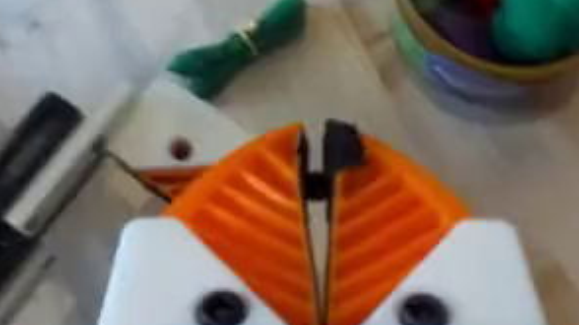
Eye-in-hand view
Q: Given the green ball at (552, 6) and the surface at (18, 272), return the one closer to the camera.
A: the surface at (18, 272)
Q: Given the surface at (406, 30) and the surface at (257, 103), return the one closer to the camera.
A: the surface at (406, 30)
Q: How far does the surface at (266, 93) lie from the point of view of this shot? No need to be exact. Say it as you would aloud.
A: five hundred two millimetres
Q: So how far is the surface at (257, 103) from the green ball at (552, 6)? No need to be exact. Say it as you would aloud.
A: two hundred four millimetres
